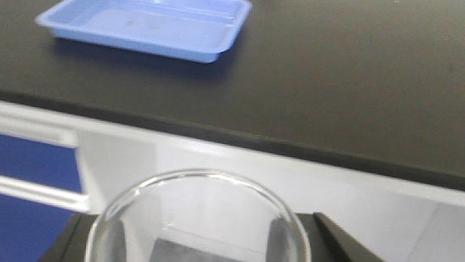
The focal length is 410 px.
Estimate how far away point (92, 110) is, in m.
0.55
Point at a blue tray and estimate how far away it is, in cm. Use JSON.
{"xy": [177, 23], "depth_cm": 78.5}
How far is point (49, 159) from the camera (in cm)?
68.2
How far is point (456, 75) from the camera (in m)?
0.66
